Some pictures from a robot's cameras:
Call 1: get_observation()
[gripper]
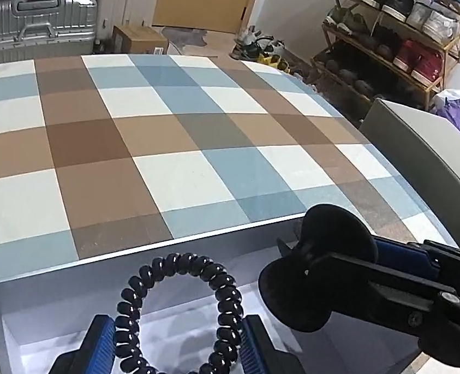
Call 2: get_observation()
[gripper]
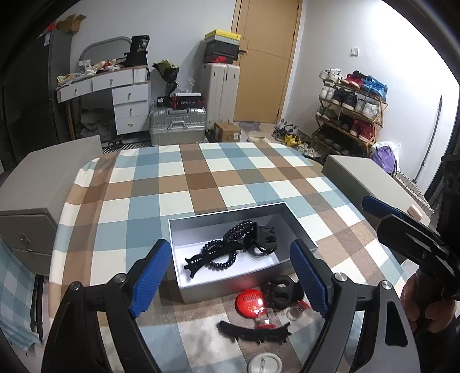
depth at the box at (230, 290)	7.7 inches.
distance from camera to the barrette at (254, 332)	6.4 inches.
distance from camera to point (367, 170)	19.6 inches.
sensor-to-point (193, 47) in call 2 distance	54.4 inches.
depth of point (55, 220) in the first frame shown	7.7 inches.
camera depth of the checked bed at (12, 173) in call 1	8.4 inches.
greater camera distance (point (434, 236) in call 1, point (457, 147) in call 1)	Point (457, 147) in call 1.
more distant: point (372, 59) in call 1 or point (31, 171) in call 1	Point (372, 59) in call 1.
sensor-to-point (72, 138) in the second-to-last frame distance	10.3 inches.
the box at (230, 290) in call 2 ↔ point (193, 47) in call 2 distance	84.0 inches.
